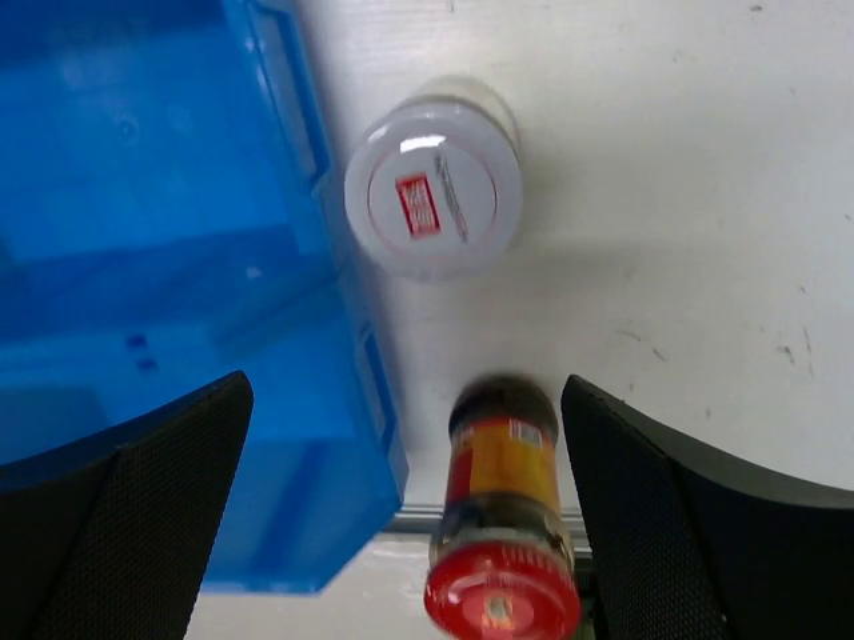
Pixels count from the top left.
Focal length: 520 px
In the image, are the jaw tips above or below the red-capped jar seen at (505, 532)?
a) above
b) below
a)
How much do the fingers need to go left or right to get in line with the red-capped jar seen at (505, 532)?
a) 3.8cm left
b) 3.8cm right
b)
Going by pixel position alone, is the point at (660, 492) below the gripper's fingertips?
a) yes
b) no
a)
